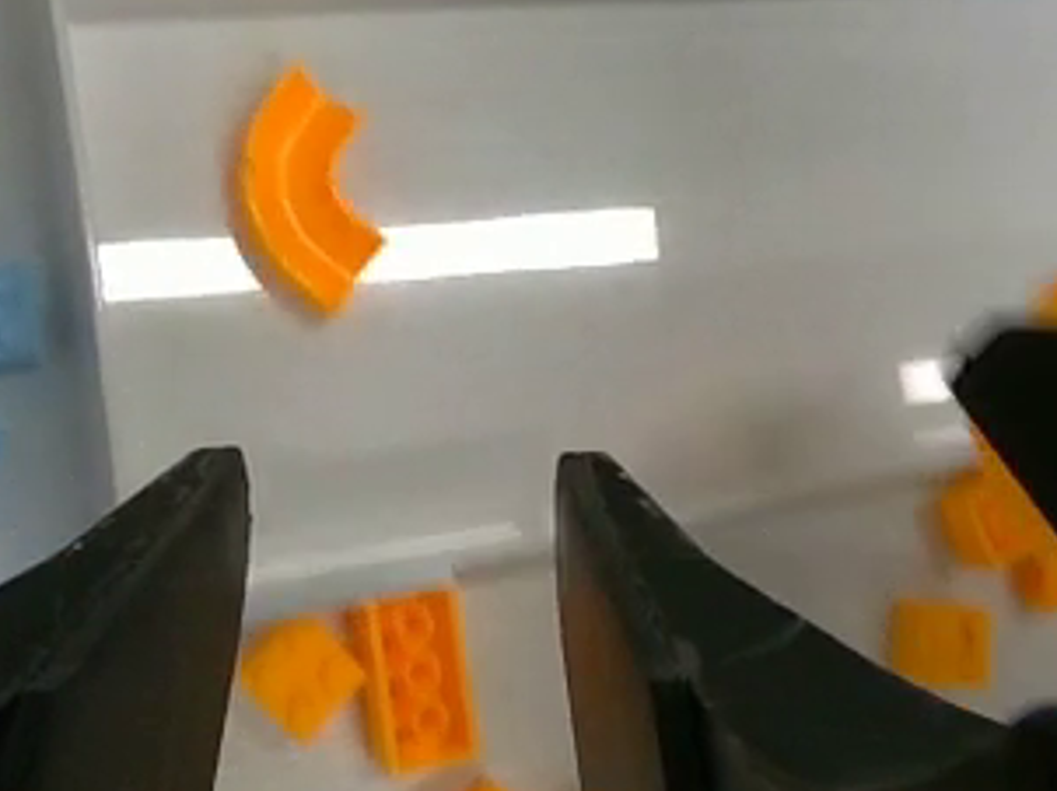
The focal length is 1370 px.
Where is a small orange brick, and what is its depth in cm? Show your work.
Pixel: (299, 670)
Endpoints: (263, 636), (337, 710)
Apparent size = sqrt((337 - 263)^2 + (710 - 636)^2) = 105 px
Real size ≈ 1.7 cm
Depth = focal length * real size / apparent size = 1370 * 1.7 / 105 = 22.2 cm
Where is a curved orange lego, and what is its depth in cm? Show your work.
Pixel: (306, 232)
Endpoints: (280, 77), (329, 314)
Apparent size = sqrt((329 - 280)^2 + (314 - 77)^2) = 242 px
Real size ≈ 4.1 cm
Depth = focal length * real size / apparent size = 1370 * 4.1 / 242 = 23.2 cm
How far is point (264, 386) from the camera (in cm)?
23.3
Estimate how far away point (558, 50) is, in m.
0.260
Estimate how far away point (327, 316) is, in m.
0.237
